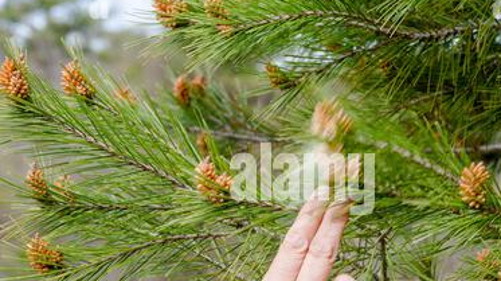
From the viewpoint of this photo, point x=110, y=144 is 34 inches away.
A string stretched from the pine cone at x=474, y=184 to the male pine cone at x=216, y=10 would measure 14 inches.
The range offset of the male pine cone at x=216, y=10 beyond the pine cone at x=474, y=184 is 9 inches.
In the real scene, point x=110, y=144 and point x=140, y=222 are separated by 3 inches, point to point.
